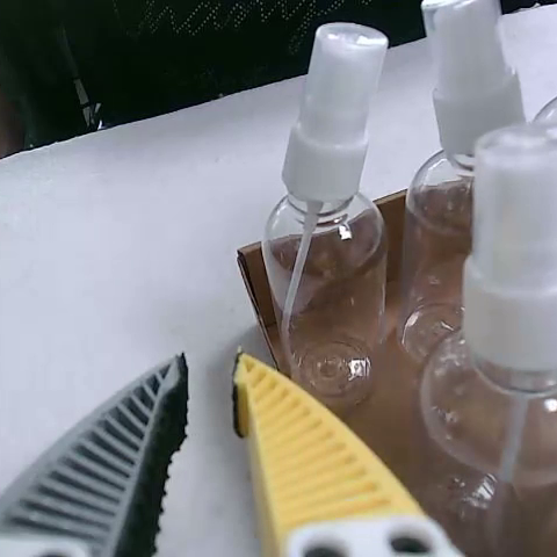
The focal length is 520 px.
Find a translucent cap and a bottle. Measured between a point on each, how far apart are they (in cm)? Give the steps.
Translucent cap: pixel (323, 165), depth ≈ 14.2 cm
Bottle: pixel (325, 237), depth ≈ 16.1 cm
Gap in the image plane ≈ 1.8 cm
Depth gap = 16.1 - 14.2 = 1.9 cm
Distance = sqrt(gap in the image plane^2 + depth gap^2) = sqrt(1.8^2 + 1.9^2) = 2.6 cm
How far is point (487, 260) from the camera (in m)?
0.10
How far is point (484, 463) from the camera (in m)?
0.12
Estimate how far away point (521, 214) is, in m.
0.09
